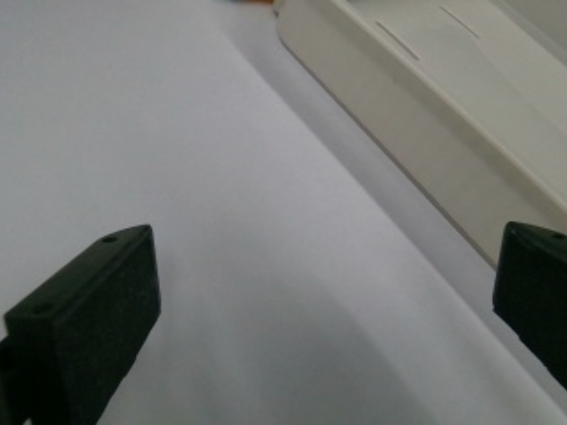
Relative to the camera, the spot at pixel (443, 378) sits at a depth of one hundred twenty-eight millimetres.
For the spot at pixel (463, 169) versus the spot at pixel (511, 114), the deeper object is the spot at pixel (511, 114).
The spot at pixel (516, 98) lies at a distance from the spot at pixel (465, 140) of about one hundred nineteen millimetres.
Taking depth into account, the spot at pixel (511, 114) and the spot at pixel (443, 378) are one hundred fifty-six millimetres apart.
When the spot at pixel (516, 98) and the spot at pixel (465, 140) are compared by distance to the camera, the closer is the spot at pixel (465, 140).
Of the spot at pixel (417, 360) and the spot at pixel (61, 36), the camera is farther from the spot at pixel (61, 36).
